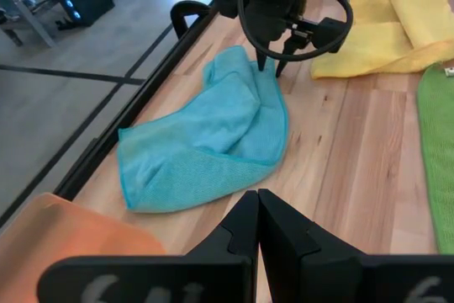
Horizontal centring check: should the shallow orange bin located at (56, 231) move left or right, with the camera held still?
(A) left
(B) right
B
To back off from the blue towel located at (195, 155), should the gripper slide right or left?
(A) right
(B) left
A
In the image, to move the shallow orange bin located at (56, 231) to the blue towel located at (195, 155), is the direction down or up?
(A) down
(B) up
B
